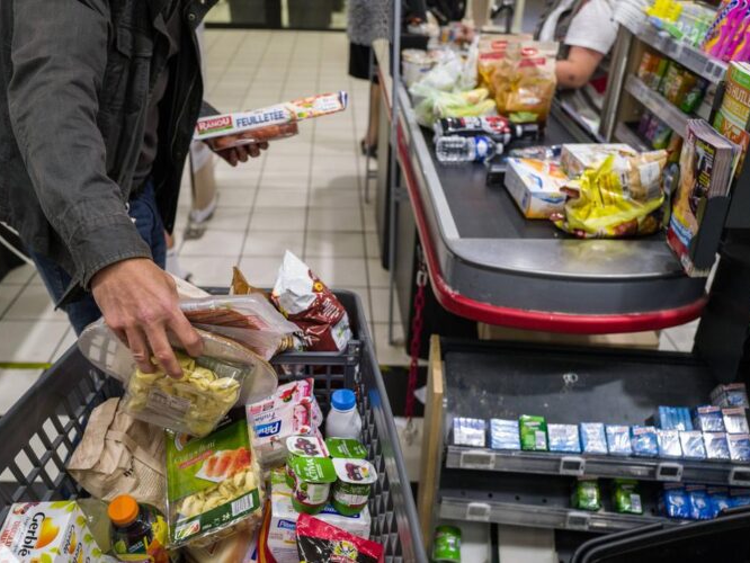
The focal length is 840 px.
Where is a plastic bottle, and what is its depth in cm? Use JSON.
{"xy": [466, 149], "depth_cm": 197.3}
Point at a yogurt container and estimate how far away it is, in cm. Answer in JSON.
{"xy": [353, 485], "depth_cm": 107.6}
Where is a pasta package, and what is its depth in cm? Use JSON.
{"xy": [212, 485], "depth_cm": 112.5}
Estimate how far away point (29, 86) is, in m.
1.08
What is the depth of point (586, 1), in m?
2.57
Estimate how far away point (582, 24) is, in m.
2.56
